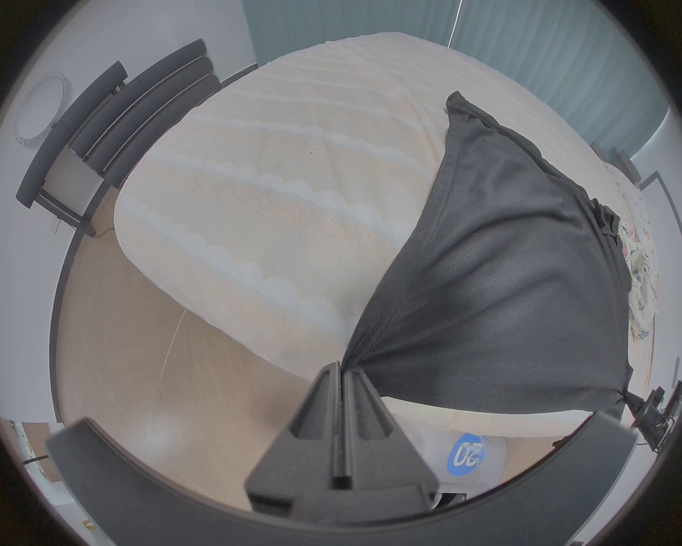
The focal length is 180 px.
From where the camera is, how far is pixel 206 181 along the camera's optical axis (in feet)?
0.474

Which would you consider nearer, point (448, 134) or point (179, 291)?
point (179, 291)

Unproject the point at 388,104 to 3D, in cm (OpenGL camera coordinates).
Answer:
(6.3, 21.6, -18.2)

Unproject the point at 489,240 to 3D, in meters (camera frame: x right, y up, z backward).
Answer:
(0.118, 0.025, -0.119)

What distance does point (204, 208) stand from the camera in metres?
0.136

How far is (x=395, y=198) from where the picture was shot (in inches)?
5.38

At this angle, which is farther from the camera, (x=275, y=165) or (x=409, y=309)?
(x=275, y=165)

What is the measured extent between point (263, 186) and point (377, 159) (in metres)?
0.103

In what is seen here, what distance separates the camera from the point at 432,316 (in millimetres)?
111

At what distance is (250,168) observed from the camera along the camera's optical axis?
0.147m

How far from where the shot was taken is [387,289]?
11.4 centimetres

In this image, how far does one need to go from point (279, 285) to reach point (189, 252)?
91mm

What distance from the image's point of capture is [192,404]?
1.415 feet

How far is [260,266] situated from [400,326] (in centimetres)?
10.2

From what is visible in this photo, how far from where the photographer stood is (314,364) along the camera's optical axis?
0.116 metres

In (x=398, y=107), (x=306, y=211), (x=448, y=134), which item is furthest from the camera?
(x=398, y=107)

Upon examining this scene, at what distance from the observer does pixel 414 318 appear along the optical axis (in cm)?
11.1

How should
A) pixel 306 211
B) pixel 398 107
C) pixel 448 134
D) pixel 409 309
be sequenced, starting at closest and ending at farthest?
pixel 409 309
pixel 306 211
pixel 448 134
pixel 398 107

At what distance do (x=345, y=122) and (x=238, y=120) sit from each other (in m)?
0.138

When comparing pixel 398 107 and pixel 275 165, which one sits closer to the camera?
pixel 275 165

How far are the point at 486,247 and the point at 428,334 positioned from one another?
81mm

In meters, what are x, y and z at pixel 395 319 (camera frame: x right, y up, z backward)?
(0.035, -0.029, -0.111)

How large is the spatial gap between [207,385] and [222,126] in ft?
2.226
